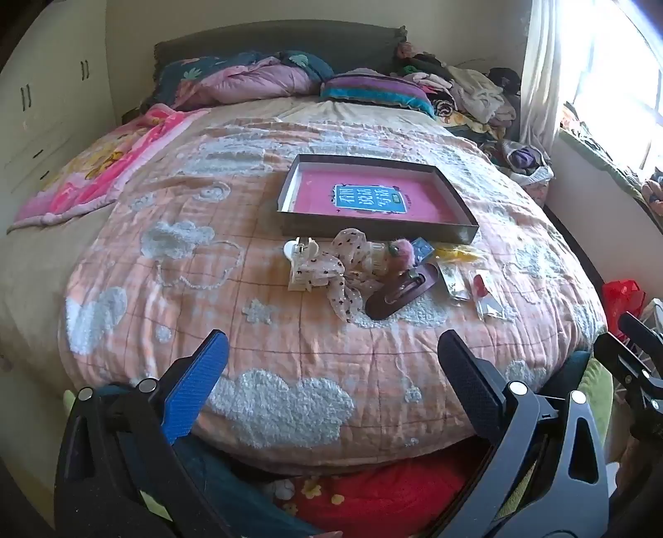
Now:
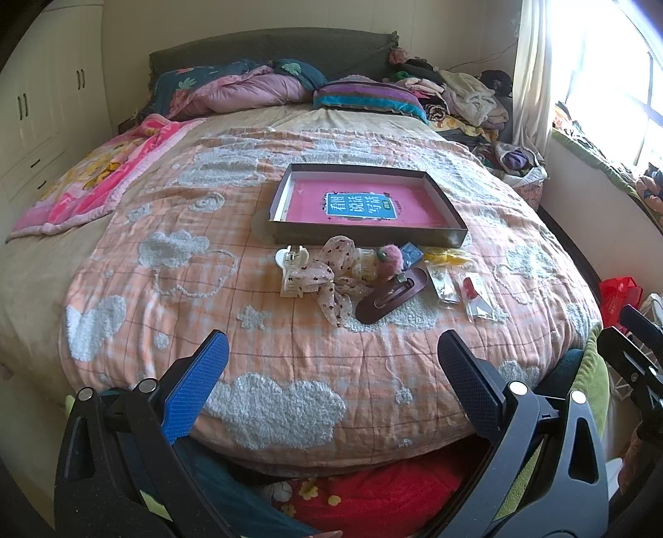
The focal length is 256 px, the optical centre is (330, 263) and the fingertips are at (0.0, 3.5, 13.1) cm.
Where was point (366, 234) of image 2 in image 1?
[376, 227]
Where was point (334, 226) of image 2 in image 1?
[343, 219]
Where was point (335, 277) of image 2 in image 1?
[345, 271]
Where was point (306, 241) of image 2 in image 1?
[315, 233]
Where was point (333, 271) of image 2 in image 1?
[344, 264]
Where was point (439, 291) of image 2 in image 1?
[450, 287]
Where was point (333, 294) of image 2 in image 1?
[343, 289]
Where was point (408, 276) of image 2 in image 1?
[419, 272]
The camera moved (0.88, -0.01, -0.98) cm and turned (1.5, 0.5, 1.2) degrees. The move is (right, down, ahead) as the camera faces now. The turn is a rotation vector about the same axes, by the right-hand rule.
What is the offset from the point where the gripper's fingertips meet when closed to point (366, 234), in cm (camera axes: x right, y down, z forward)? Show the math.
In image 1: (376, 227)
Lens distortion: small
With the camera's turn undone = (376, 227) rotated by (-1.5, -0.5, -1.2) degrees = (373, 233)
Shift in x = 373 - 366 = 7 px, too small to triangulate
Depth by eye: about 35.6 cm
Right of the camera = (x - centre x) * depth / focal length = (366 - 330) * 35.6 / 256 = 5.0 cm
Down from the camera = (y - centre y) * depth / focal length = (234 - 263) * 35.6 / 256 = -4.0 cm
From the fingertips = (right, down, depth) - fingertips = (5.0, -4.0, 35.6) - (0.0, 3.5, 13.1) = (5.0, -7.5, 22.5) cm
Between the fingers? no
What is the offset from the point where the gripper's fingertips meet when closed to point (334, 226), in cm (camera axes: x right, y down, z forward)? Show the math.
In image 1: (343, 219)
Lens distortion: small
With the camera's turn undone = (343, 219) rotated by (-1.5, -0.5, -1.2) degrees = (340, 226)
Shift in x = 340 - 334 = 6 px, too small to triangulate
Depth by eye: about 34.7 cm
Right of the camera = (x - centre x) * depth / focal length = (334 - 330) * 34.7 / 256 = 0.5 cm
Down from the camera = (y - centre y) * depth / focal length = (226 - 263) * 34.7 / 256 = -5.0 cm
From the fingertips = (right, down, depth) - fingertips = (0.5, -5.0, 34.7) - (0.0, 3.5, 13.1) = (0.5, -8.5, 21.6) cm
Between the fingers? no
